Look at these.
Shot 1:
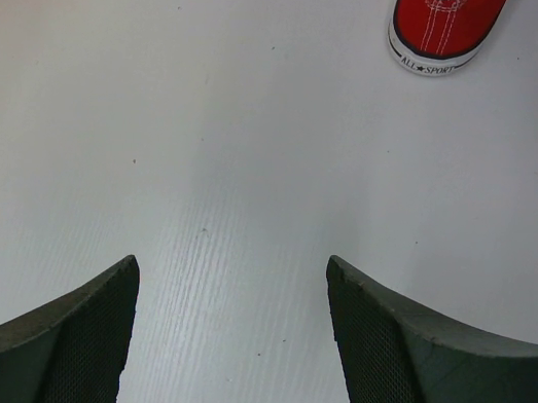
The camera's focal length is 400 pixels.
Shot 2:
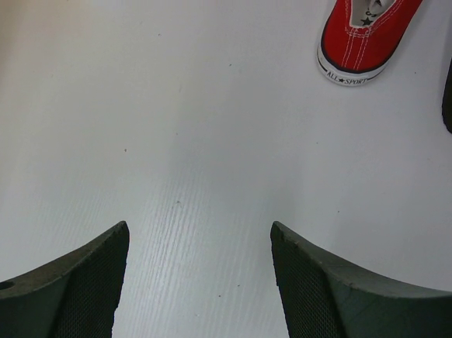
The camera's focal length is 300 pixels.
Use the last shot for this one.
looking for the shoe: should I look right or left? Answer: right
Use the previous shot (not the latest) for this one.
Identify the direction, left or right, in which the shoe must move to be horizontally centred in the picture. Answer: left
